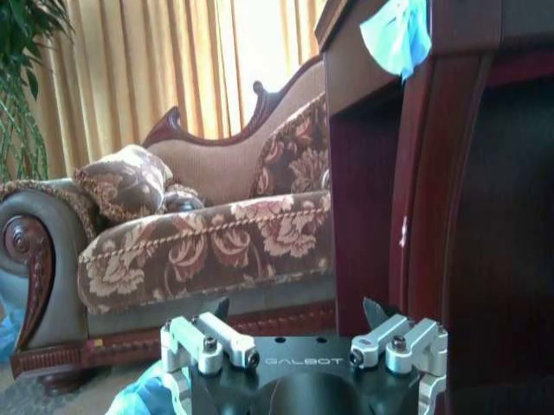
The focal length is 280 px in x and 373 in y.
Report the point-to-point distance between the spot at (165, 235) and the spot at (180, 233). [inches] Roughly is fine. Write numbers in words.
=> two inches
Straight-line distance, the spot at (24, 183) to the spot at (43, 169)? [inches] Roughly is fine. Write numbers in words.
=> thirty-nine inches
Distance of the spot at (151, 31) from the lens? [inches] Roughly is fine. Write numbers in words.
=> ninety-four inches
